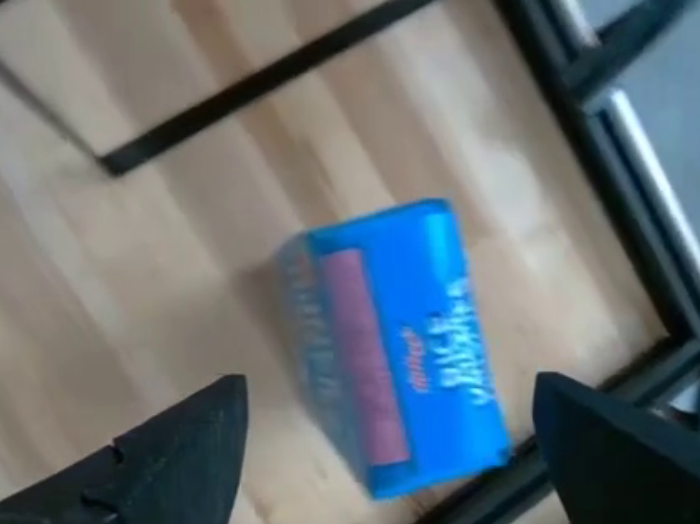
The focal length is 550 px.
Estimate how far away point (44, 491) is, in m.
0.06
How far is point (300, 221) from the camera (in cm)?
25.6
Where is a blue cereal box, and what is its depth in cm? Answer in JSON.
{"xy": [404, 342], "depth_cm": 13.3}
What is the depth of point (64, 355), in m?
0.24
